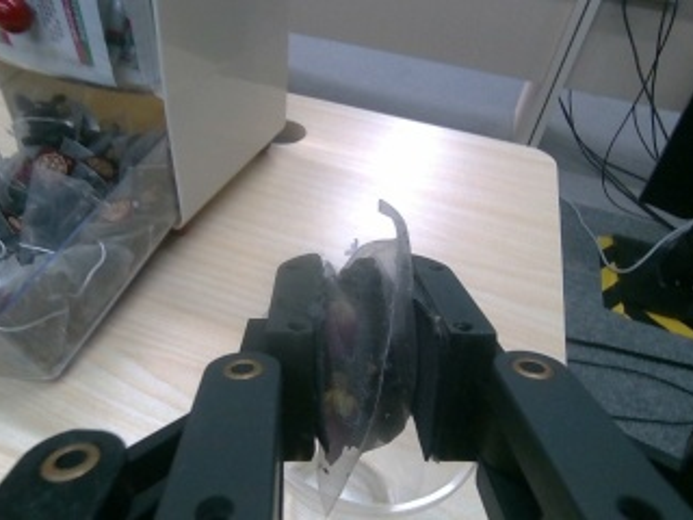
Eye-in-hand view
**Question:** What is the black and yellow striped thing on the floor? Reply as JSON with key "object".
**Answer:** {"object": "hazard tape"}

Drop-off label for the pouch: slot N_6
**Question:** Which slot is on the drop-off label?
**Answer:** Slot N_6

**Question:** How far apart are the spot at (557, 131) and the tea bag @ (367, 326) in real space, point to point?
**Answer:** approximately 81 in

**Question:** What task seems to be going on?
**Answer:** Putting a tea bag into a cup

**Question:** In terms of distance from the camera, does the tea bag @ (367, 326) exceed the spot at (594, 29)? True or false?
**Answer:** false

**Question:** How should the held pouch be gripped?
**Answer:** Grip it gently so the thin mesh doesn't tear.

